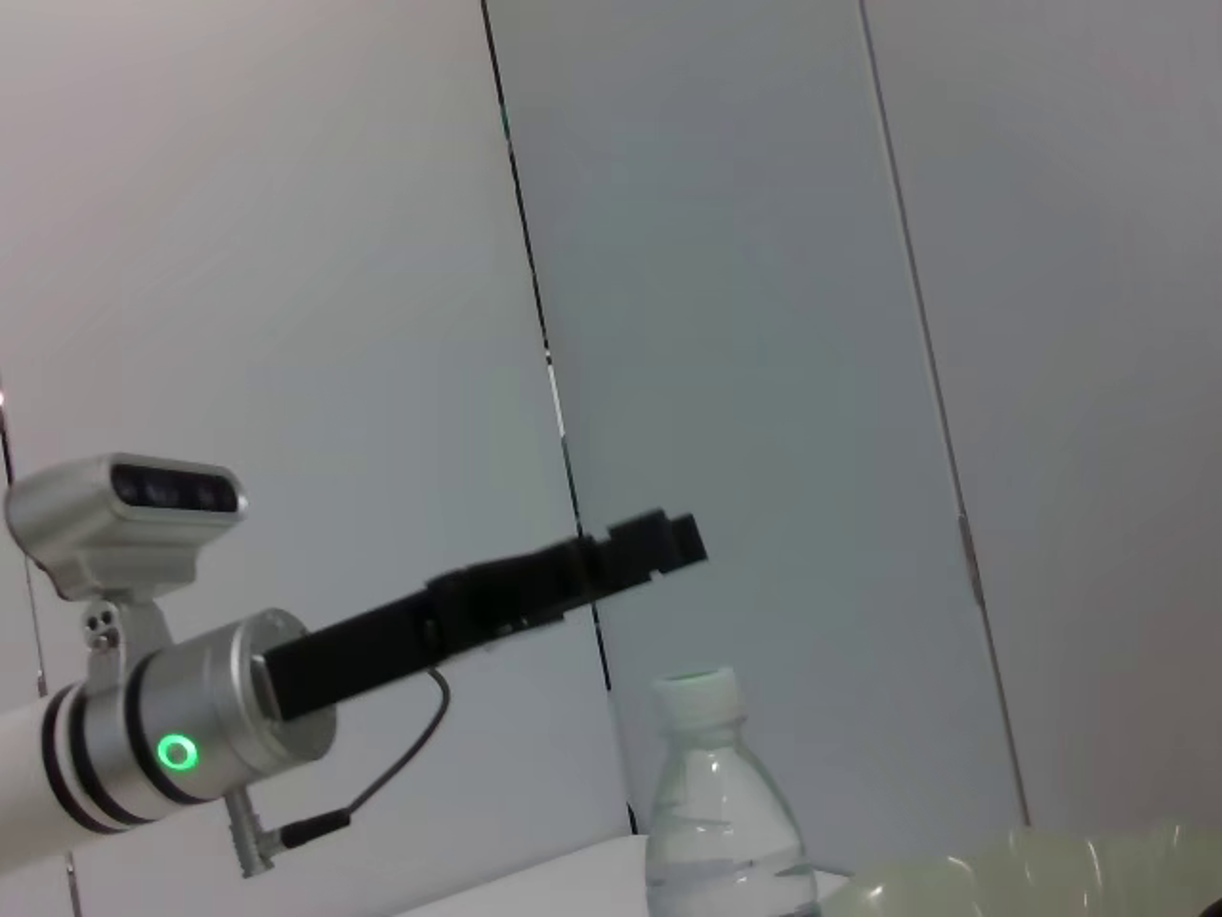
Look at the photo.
- How wide is the white cap at (701, 698), for grasping purposes (millimeters)?
- 18 mm
- how long is the white cap at (701, 698) actually, not in the image
(A) 29 mm
(B) 15 mm
(C) 54 mm
- (A) 29 mm
- How far from the camera would you say the fruit plate at (1159, 874) is?
(A) 519 mm
(B) 281 mm
- (A) 519 mm
